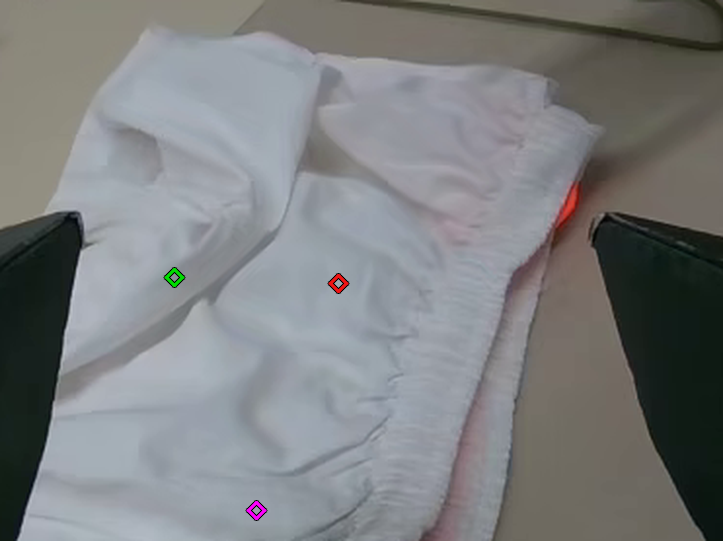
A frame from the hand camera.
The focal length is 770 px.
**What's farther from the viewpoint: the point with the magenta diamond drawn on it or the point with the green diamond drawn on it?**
point with the green diamond drawn on it

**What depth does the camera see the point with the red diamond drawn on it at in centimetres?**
32.5

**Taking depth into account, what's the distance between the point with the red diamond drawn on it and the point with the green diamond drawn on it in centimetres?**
7.3

